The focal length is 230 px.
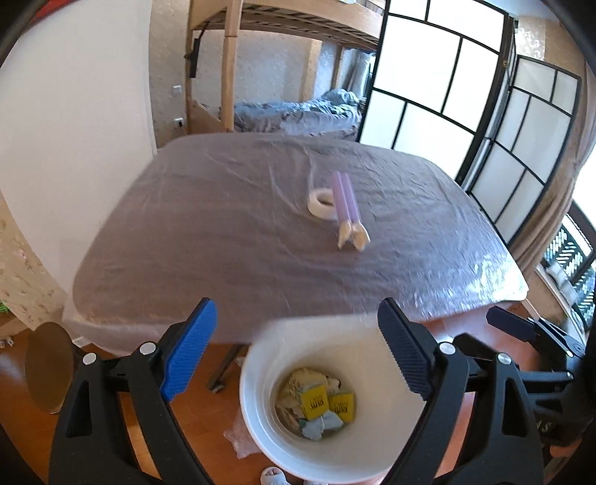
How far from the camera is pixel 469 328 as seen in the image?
20.5 centimetres

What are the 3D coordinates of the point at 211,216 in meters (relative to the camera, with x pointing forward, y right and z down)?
(0.280, -0.108, -0.034)

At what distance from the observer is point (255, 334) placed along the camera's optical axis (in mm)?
186

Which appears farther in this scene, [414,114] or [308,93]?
[308,93]

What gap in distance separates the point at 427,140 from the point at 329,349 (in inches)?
52.57

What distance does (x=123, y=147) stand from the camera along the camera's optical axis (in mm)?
420

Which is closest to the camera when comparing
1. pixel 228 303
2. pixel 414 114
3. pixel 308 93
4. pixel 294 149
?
pixel 228 303

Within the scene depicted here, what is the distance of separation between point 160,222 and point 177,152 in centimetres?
22.6

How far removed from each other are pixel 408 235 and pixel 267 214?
201 mm

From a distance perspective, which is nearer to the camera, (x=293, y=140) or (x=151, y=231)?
(x=151, y=231)

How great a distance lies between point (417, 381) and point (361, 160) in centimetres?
45.4

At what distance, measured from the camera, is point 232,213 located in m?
0.288

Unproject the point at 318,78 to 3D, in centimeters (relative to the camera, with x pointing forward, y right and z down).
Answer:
(247.5, 30.3, -219.2)

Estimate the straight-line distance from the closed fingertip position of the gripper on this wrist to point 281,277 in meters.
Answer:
0.100

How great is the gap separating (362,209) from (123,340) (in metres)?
0.342

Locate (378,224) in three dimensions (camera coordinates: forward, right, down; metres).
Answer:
(0.308, 0.117, -0.026)

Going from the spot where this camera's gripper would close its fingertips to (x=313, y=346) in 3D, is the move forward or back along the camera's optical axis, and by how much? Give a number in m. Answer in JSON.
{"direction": "forward", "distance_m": 0.058}

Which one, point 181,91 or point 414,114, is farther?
point 181,91

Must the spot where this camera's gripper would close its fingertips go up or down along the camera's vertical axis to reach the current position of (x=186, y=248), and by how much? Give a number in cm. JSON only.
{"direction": "up", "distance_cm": 2.9}

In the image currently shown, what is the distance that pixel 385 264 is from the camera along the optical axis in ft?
0.845

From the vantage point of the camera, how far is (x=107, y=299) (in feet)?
0.578

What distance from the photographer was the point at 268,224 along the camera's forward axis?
0.918 ft

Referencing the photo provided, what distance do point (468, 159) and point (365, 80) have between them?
245.7 cm

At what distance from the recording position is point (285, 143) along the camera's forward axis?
460 mm

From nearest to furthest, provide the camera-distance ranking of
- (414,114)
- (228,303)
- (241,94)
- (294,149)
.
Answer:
(228,303) < (294,149) < (414,114) < (241,94)

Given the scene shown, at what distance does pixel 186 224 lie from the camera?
10.47 inches

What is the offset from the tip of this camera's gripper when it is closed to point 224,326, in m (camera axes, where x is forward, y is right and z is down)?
(0.056, -0.063, 0.039)
